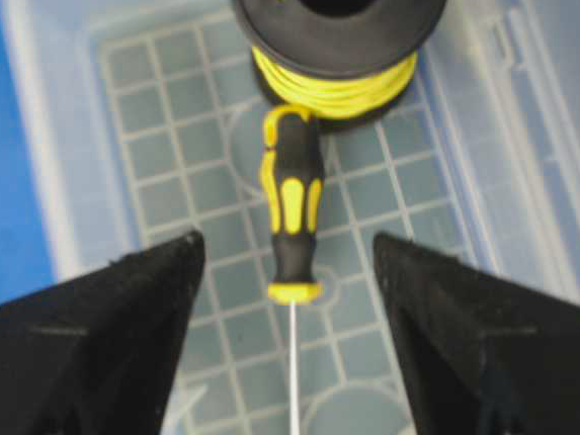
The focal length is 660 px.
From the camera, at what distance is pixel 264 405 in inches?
12.47

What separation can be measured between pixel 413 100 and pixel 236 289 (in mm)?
126

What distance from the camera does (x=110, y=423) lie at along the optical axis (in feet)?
0.381

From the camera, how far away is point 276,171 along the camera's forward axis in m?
0.279

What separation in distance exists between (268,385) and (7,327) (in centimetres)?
23.8

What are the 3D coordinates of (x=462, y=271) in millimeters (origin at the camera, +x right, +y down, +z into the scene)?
(30, 10, 116)

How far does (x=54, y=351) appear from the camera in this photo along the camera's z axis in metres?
0.083

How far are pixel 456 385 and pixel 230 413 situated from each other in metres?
0.218

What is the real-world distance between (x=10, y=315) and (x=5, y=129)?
274 millimetres

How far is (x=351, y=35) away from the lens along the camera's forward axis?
0.791 ft

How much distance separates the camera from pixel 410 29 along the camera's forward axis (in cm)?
23.8

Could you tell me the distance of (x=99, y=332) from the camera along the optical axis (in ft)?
0.301

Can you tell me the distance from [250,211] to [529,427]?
0.255 meters

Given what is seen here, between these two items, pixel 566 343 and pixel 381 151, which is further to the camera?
pixel 381 151

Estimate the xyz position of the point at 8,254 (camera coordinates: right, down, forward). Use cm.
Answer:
(-14.2, 1.9, 33.3)

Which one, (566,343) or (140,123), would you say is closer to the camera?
(566,343)

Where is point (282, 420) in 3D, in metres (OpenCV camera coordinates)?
(-0.003, 0.097, 0.315)

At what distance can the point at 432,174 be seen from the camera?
0.315m

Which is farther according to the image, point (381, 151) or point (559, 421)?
point (381, 151)

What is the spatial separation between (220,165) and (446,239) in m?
0.117

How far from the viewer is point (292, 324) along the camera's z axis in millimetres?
305
